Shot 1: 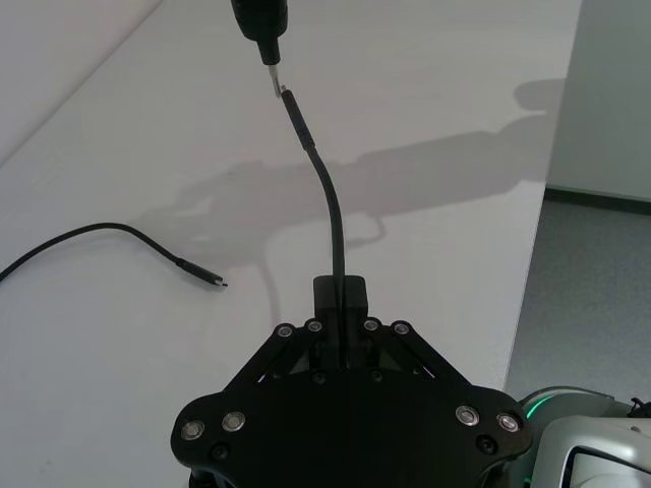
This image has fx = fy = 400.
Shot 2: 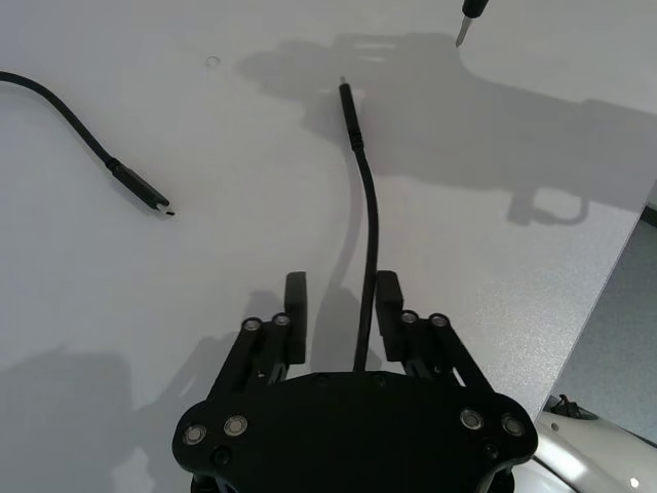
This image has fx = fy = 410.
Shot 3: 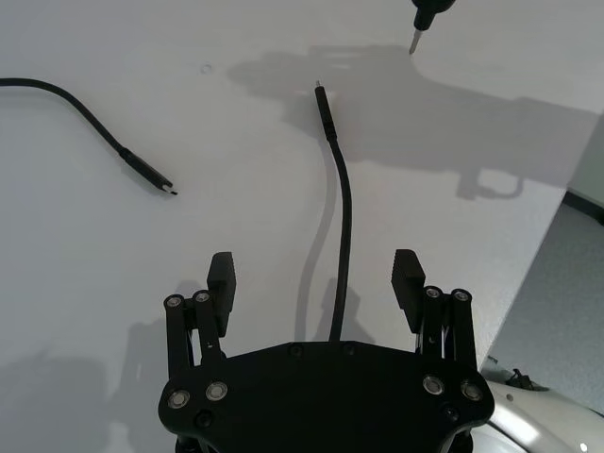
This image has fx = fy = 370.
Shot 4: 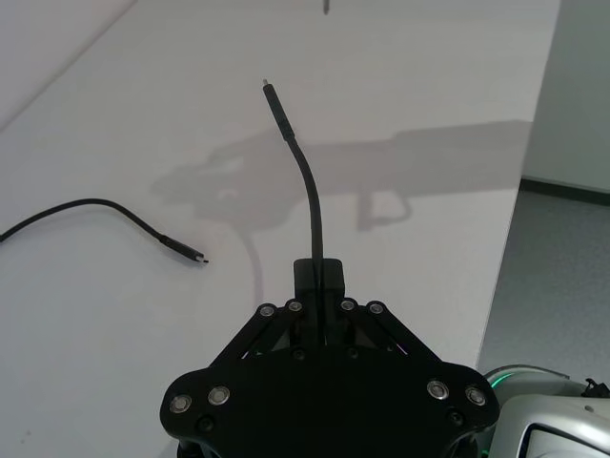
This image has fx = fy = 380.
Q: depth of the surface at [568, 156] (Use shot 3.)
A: 10.8 in.
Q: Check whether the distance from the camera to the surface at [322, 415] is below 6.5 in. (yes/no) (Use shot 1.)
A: Yes.
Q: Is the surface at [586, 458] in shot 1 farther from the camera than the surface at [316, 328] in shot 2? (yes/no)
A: Yes.
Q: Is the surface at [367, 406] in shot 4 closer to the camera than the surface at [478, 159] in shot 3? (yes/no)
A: Yes.
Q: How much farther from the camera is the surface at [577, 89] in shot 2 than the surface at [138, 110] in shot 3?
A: 1.7 in.
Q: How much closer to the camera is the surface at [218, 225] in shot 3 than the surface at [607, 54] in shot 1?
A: 32.2 in.
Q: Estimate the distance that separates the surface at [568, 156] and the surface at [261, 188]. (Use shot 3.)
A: 9.1 in.
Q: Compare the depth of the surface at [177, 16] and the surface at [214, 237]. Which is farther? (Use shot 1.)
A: The surface at [177, 16].
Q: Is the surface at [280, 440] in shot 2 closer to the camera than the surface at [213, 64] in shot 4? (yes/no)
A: Yes.
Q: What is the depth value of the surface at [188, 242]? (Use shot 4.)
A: 10.8 in.
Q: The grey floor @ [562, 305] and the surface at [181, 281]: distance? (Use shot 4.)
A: 51.1 in.
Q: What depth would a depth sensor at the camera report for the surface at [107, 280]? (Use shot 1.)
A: 11.2 in.
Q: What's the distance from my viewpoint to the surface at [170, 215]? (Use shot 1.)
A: 12.4 in.
